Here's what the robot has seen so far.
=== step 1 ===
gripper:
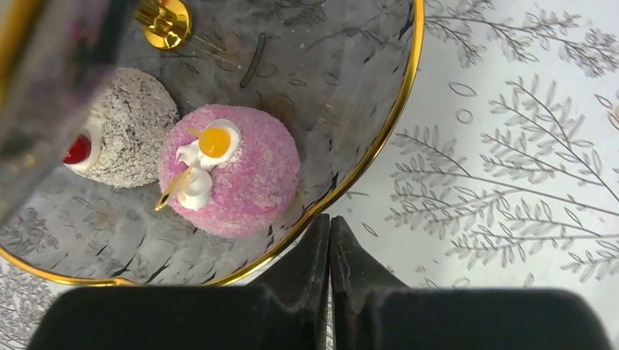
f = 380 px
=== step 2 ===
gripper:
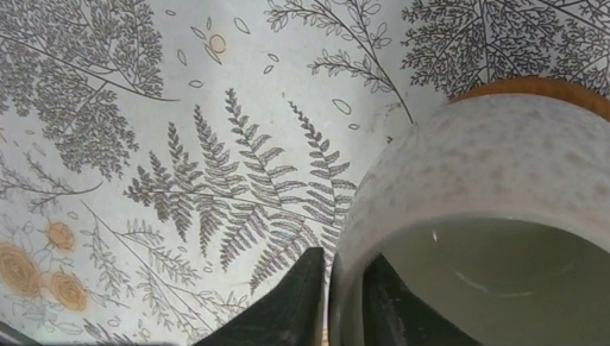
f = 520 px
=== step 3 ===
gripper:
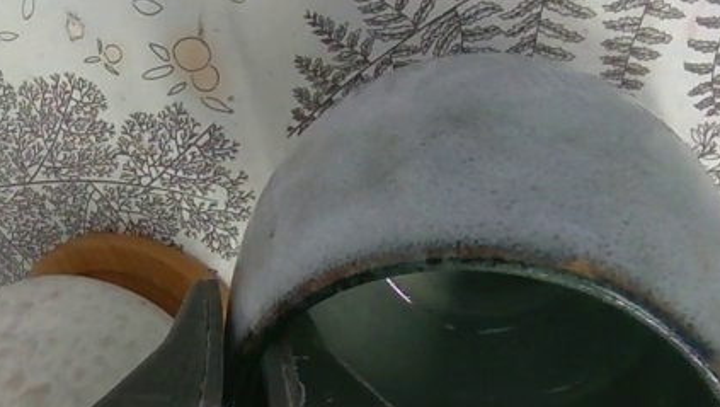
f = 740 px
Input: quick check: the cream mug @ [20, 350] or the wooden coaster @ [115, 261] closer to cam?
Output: the cream mug
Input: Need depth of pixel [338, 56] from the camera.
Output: around 19.4 cm
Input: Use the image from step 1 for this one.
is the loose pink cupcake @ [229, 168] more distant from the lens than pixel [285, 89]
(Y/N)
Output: N
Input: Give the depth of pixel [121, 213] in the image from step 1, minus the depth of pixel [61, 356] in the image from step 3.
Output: 3.0 cm
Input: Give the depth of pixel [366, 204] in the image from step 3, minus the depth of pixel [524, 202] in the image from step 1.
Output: -4.0 cm
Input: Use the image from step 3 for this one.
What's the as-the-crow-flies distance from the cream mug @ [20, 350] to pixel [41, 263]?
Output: around 6.9 cm
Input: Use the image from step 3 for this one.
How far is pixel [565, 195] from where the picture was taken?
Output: around 11.0 cm
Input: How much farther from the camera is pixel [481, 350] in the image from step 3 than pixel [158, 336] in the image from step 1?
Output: 14.4 cm
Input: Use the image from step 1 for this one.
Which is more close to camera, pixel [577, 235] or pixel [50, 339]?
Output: pixel [50, 339]
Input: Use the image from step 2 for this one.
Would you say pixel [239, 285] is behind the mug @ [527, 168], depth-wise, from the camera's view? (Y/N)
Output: Y
